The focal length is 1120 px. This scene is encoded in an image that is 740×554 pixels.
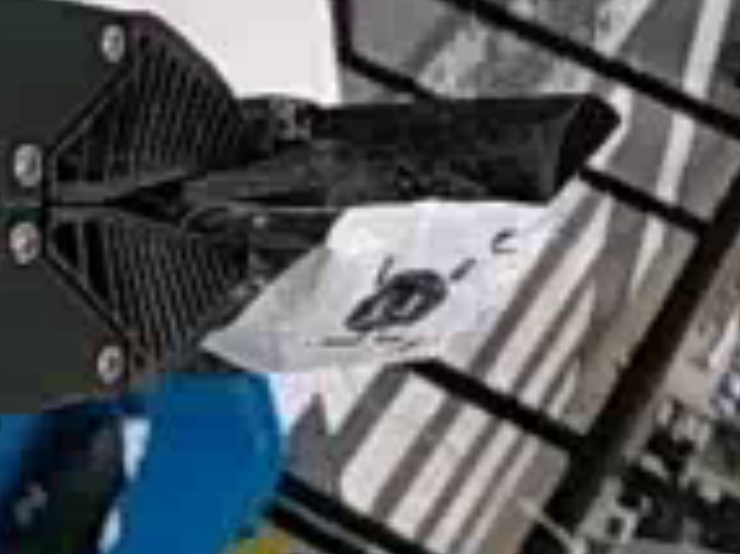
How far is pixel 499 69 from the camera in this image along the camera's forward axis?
3.354 metres

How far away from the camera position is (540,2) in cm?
339.0

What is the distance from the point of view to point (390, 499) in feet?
15.085

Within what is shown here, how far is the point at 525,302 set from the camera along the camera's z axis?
16.450 ft

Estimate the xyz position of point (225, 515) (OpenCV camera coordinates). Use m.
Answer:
(-0.081, 0.141, 0.712)

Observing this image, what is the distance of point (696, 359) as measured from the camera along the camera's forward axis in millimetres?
1801

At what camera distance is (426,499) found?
5.090m

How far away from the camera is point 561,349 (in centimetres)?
625.5

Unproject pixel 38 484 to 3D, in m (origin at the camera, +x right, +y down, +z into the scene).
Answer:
(-0.152, 0.097, 0.581)

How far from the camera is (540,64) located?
143.44 inches

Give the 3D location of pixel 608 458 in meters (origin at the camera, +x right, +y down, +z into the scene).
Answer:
(0.330, 0.250, 1.533)

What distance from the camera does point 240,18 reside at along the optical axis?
0.603 meters
